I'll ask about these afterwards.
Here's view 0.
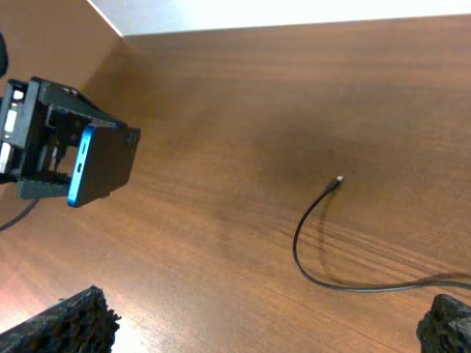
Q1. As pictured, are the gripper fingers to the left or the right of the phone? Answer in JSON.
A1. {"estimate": "right"}

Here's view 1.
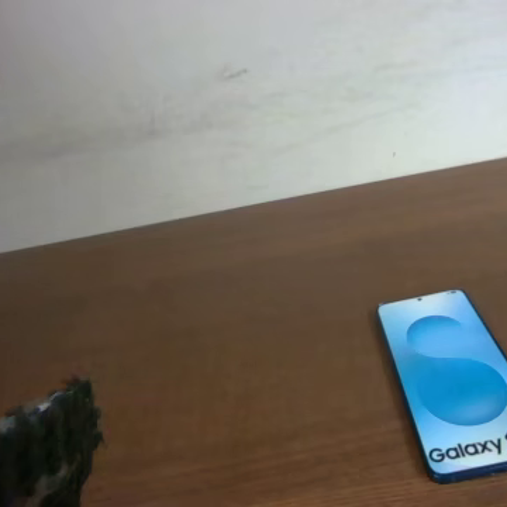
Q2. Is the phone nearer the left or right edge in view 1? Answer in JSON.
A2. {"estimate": "right"}

